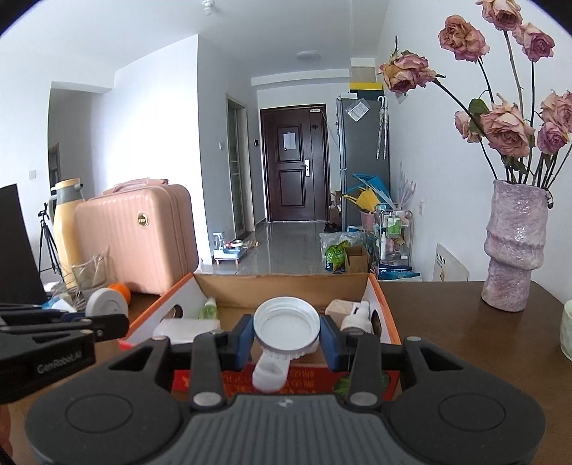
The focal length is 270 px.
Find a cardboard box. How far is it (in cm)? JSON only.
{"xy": [356, 255], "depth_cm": 237.2}
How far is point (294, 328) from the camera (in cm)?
13.8
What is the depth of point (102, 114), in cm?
256.7
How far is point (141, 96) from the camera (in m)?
2.405
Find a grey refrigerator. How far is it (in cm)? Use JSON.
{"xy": [364, 144], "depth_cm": 265.8}
